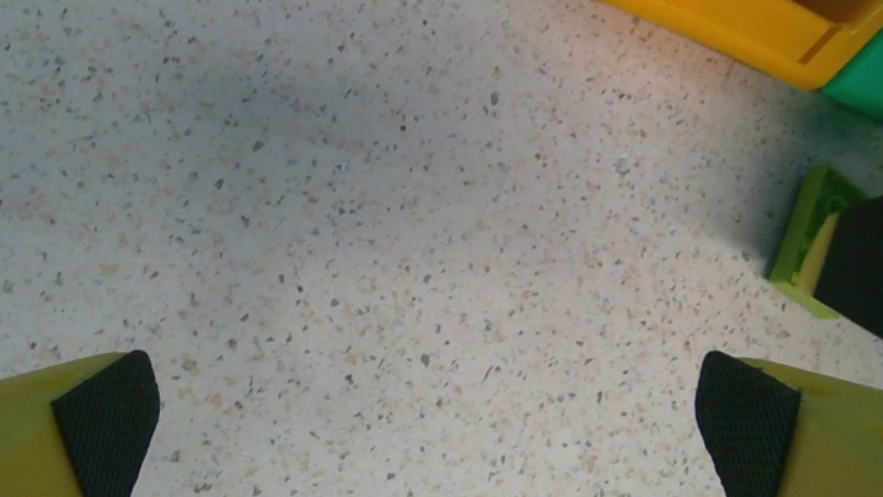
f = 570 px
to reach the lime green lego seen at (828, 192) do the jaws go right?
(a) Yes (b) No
a

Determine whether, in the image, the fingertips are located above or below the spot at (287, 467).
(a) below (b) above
b

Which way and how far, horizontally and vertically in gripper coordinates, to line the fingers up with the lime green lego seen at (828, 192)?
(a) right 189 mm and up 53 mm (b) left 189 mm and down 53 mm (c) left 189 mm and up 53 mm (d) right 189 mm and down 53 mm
d

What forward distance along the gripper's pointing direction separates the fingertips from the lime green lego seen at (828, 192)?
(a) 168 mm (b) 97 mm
a

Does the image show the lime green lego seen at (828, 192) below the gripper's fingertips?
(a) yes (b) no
b

